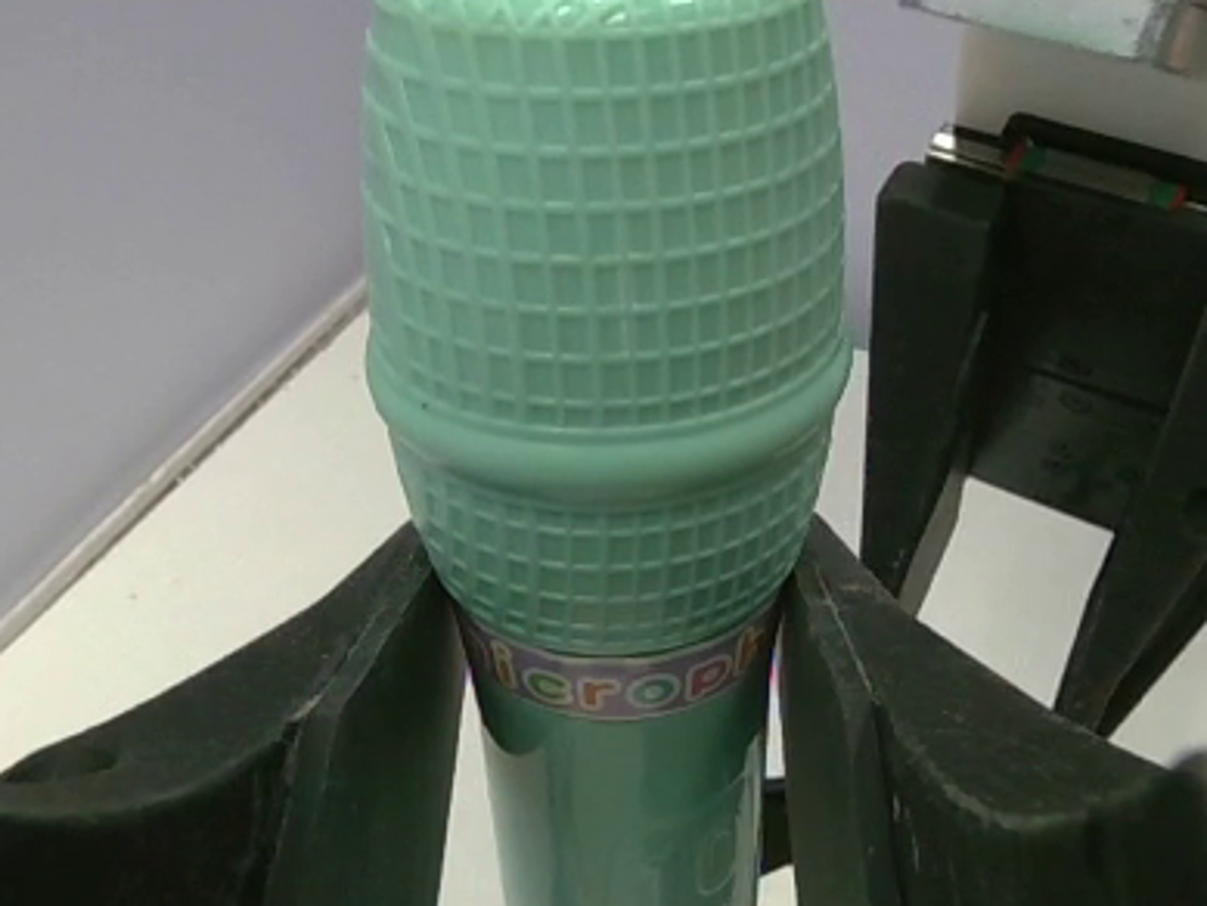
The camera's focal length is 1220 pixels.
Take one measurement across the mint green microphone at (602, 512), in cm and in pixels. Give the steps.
Physical size ~ 3.9 cm
Edge pixels: (410, 516), (813, 509)
Size in the image = sqrt((813 - 410)**2 + (516 - 509)**2) = 403 px
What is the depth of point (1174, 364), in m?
0.224
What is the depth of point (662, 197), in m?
0.093
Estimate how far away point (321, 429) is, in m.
0.753
